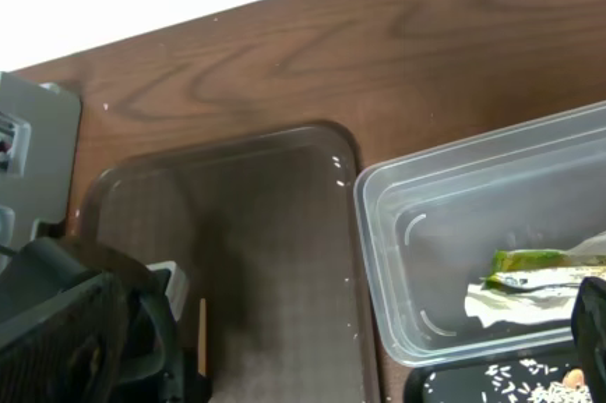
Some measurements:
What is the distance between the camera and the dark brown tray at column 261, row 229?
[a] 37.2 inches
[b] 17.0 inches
[b] 17.0 inches
